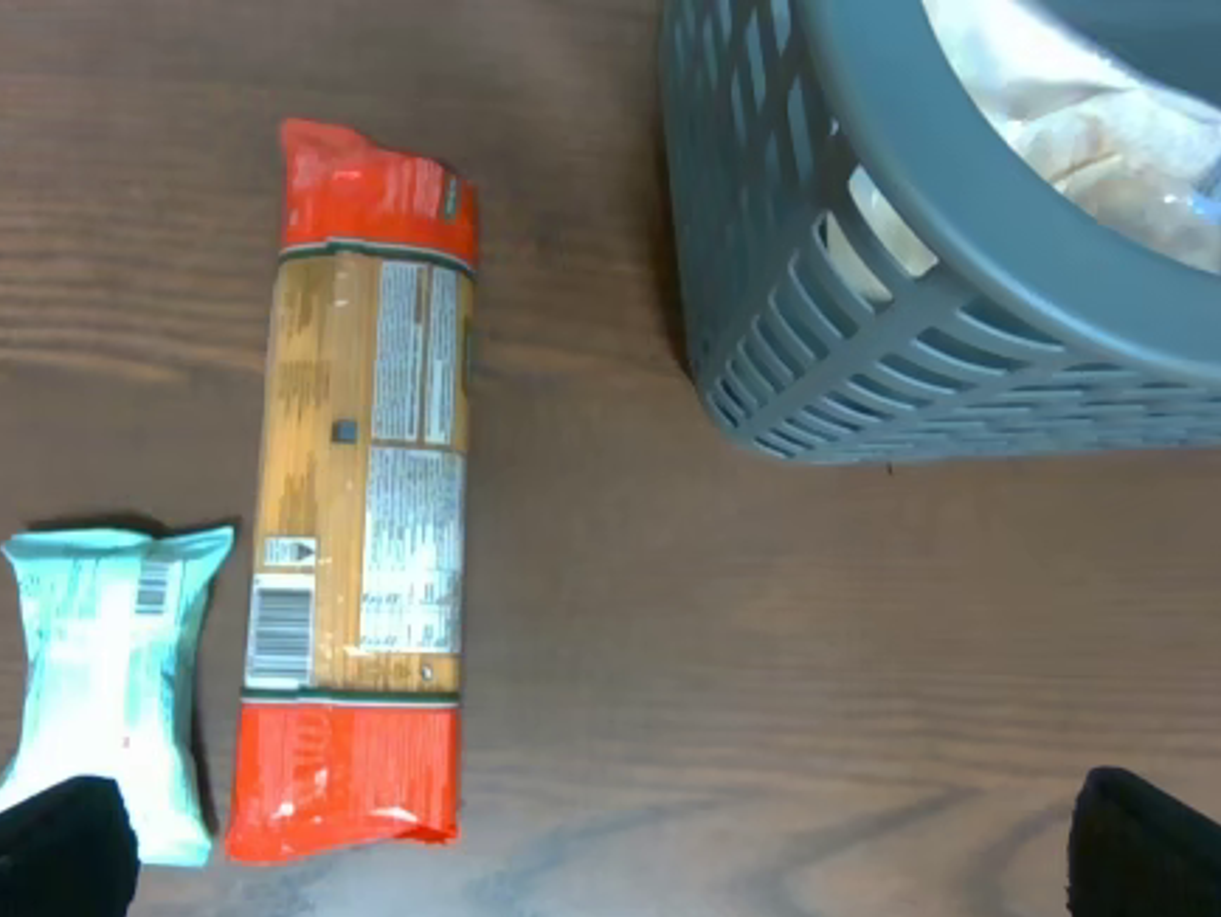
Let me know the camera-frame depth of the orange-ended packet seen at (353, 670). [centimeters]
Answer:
approximately 34.7 centimeters
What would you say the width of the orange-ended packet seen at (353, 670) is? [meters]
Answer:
approximately 0.080 meters
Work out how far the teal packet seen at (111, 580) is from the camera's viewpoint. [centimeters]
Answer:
approximately 34.3 centimeters
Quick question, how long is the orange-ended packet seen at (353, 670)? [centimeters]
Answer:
approximately 27.7 centimeters
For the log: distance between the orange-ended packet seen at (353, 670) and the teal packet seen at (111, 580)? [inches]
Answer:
approximately 3.8 inches
